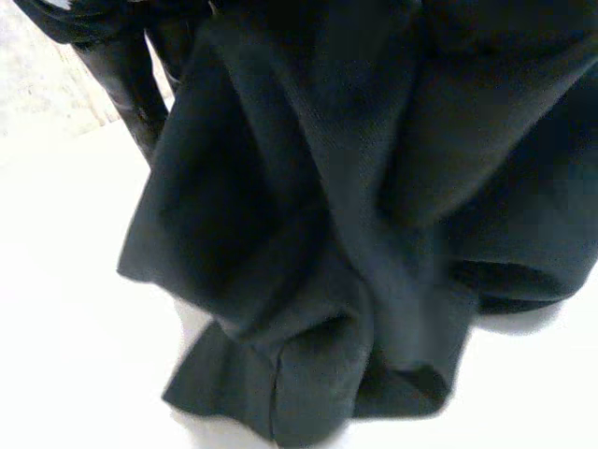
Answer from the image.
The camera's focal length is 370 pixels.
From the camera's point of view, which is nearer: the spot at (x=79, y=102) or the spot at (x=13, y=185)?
the spot at (x=13, y=185)

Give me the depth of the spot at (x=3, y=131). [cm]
56.1cm

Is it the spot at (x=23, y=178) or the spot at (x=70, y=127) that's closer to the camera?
the spot at (x=23, y=178)

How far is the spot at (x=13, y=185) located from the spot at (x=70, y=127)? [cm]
18.0cm

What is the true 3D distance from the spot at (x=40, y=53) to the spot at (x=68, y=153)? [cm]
16.9cm

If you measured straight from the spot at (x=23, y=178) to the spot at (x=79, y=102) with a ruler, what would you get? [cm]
18.4cm

